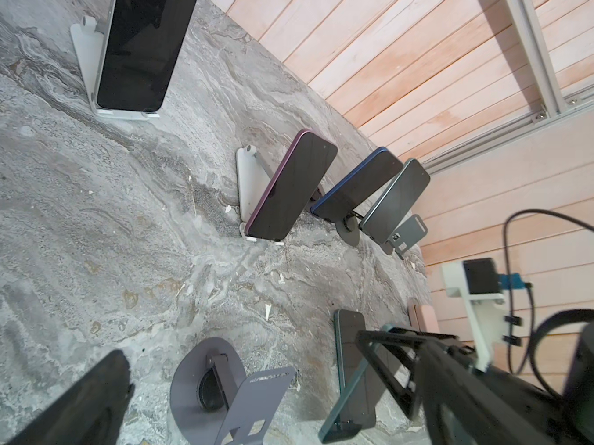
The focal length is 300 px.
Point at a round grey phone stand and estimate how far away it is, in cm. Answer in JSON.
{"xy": [203, 406], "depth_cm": 28.2}
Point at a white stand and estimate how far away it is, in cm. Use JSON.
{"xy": [88, 40], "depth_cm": 33.1}
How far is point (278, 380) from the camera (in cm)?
24.9
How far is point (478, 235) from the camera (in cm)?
77.5
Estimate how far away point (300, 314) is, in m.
0.413
